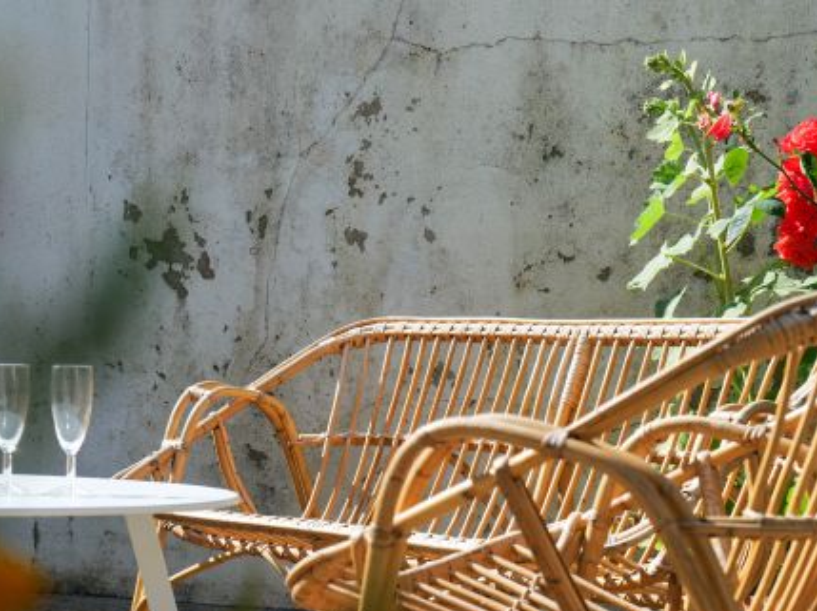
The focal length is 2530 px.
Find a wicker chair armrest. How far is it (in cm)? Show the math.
Position in the image: (212, 425)
Opposite edges: (119, 474), (298, 436)
Size in pixels = √((298 − 119)² + (474 − 436)²) = 183 px
Physical size ≈ 32.0 cm
Distance = focal length × physical size / size in pixels = 2530 × 32.0 / 183 = 442.4 cm
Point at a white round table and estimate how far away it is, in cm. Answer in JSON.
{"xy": [33, 503], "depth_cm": 333.8}
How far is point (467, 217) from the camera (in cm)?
533.6
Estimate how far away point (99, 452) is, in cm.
563.7
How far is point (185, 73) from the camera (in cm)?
561.5
